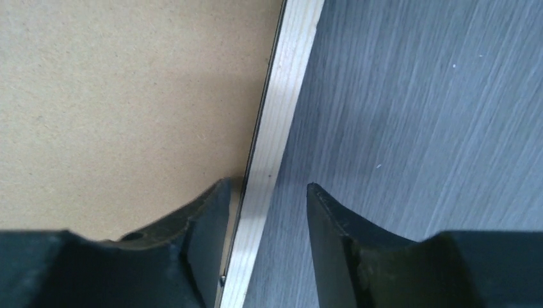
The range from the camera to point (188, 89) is 13.2 centimeters.
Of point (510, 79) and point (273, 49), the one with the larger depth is point (510, 79).
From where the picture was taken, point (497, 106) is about 16.5 centimeters away.
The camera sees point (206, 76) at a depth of 13.0 centimeters.
